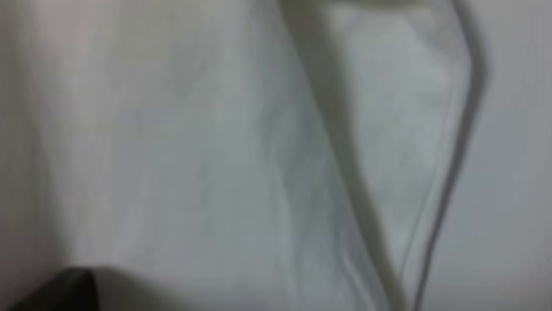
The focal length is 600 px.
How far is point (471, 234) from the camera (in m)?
0.136
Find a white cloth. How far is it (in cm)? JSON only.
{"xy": [198, 53], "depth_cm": 12.0}
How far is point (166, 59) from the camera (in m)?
0.120
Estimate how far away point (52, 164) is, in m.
0.125
